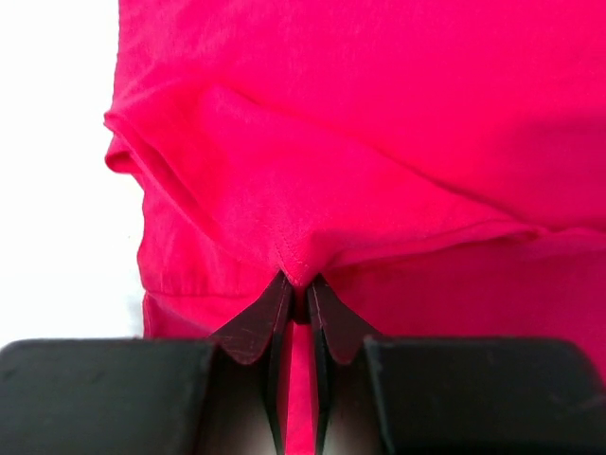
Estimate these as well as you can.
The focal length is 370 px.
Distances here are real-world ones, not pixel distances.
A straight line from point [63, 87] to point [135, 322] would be 15.8 centimeters long.
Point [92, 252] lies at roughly 24.3 centimeters from the camera.
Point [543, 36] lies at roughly 12.0 centimeters from the camera.
